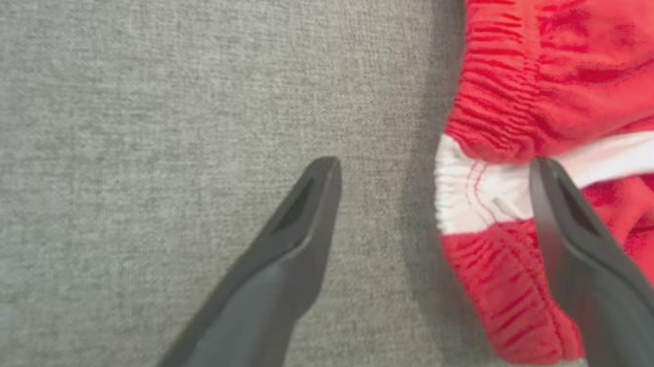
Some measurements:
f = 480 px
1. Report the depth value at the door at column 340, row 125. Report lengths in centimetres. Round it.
No door in view, so I can't say.
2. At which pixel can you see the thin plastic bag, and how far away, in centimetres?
I can't tell, because I don't see any thin plastic bag.
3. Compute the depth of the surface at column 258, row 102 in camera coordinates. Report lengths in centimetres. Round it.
The surface at column 258, row 102 sits about 12 cm away.
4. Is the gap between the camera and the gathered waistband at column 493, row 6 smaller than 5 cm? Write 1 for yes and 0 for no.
0
